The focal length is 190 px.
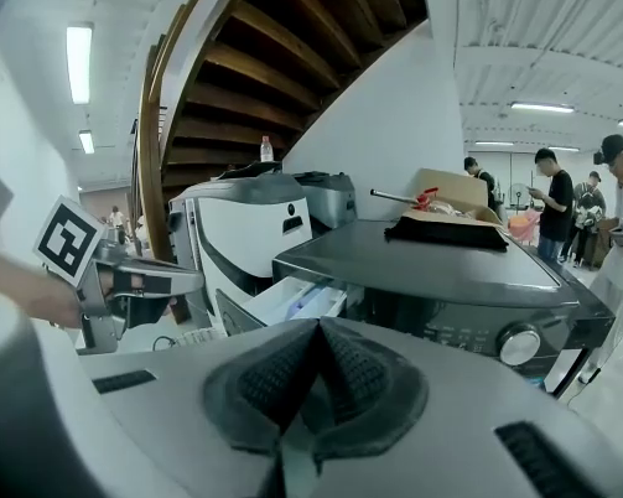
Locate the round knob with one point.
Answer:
(518,345)

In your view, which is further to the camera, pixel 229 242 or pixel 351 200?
pixel 351 200

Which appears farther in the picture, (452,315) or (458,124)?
(458,124)

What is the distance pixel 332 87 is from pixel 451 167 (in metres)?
1.279

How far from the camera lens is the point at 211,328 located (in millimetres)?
853

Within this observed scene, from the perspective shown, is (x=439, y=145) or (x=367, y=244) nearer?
(x=367, y=244)

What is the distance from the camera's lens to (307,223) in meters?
0.957

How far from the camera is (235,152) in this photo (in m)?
1.593

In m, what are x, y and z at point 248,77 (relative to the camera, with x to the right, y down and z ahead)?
(-0.426, -1.073, 0.875)

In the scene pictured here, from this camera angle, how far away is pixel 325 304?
1.171 ft

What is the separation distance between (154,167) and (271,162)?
1.099 metres

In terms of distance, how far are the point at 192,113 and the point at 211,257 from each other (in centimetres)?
109.2

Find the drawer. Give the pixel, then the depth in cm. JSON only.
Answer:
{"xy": [294, 300], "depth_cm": 37.7}

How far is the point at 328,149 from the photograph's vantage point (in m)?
1.612

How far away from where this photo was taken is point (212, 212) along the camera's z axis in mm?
670

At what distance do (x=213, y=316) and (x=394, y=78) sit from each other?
6.894ft

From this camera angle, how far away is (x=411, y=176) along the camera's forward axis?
4.491ft

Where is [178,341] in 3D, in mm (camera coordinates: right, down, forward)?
(-625, 449, 760)

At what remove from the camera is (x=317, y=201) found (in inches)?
50.65
